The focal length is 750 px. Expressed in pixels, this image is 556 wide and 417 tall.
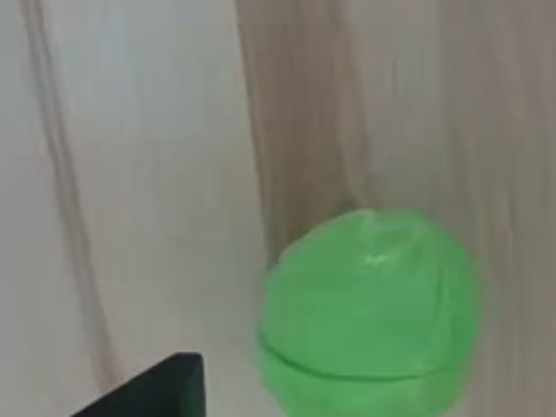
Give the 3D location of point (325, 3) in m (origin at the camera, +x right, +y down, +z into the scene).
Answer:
(0.011, -0.045, 0.168)

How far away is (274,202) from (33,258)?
57mm

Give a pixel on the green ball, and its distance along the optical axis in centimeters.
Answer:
(367, 327), 14.3 centimeters

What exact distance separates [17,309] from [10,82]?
0.052 m

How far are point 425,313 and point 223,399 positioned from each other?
0.064 meters

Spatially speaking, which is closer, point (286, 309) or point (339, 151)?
point (286, 309)

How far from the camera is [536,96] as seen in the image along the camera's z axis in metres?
0.172

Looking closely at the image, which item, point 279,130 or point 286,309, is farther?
point 279,130

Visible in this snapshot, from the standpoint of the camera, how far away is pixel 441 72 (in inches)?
6.73

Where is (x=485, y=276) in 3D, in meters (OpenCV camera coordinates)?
(0.051, 0.017, 0.180)

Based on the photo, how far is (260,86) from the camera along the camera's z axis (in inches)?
6.73

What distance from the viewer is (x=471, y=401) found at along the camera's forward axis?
0.186 meters

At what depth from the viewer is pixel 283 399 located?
5.83 inches

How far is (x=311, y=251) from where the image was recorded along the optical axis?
0.156 metres

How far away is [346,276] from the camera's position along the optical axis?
0.148 metres

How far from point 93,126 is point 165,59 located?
2.2cm

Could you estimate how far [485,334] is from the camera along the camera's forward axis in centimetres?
18.2
